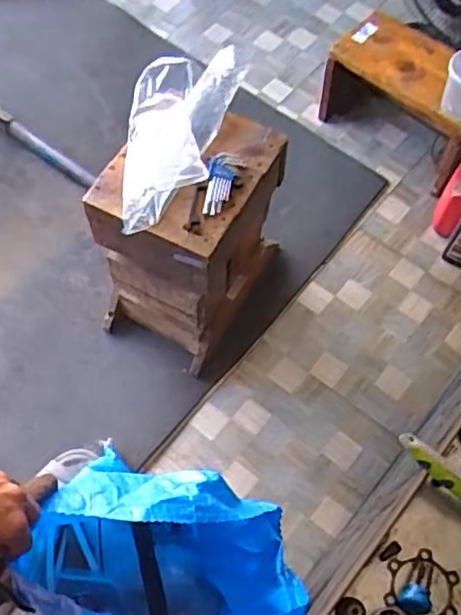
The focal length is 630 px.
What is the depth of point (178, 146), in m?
1.045
